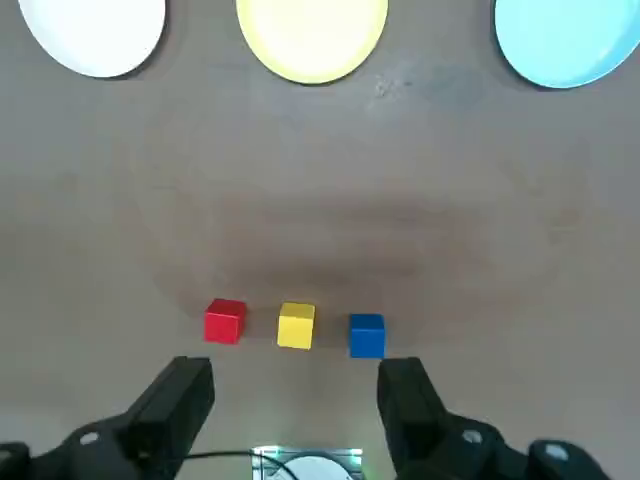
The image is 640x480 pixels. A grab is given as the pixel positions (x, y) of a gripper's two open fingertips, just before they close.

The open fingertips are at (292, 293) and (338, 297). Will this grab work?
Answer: No

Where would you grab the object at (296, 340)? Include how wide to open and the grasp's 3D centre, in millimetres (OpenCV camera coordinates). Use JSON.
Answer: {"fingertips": [[274, 320], [319, 324]], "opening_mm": 68, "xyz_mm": [-39, 119, 589]}

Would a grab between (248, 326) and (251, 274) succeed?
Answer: No

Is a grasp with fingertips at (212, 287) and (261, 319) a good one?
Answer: No

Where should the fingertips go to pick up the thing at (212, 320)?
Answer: [[212, 294], [243, 340]]

